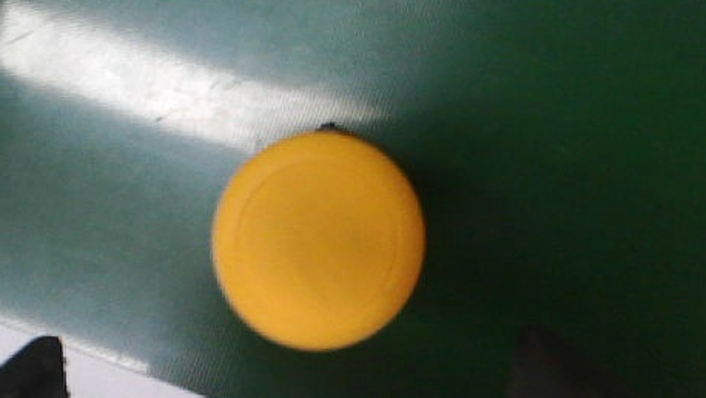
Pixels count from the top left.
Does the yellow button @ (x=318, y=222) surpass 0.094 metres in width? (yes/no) No.
